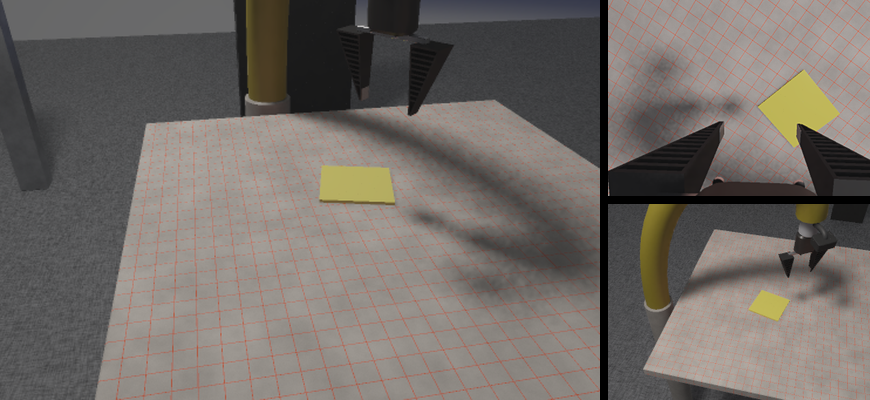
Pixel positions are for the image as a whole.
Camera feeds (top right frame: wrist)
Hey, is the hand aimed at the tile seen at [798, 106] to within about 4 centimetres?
no

